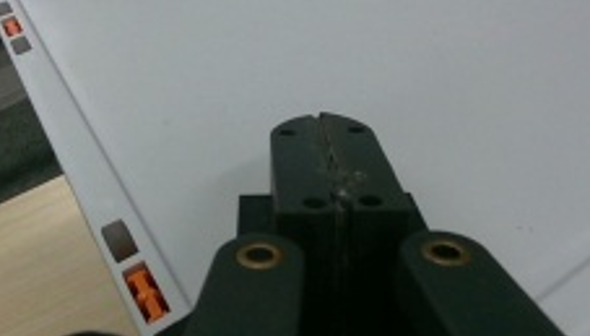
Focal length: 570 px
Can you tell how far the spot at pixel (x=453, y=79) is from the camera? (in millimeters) about 121 millimeters
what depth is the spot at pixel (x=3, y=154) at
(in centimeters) about 129.2 centimeters
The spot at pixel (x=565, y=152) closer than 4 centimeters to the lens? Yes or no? no
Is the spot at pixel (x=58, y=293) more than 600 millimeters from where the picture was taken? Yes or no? no
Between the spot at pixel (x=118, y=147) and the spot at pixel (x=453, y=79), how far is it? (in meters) about 0.076 meters
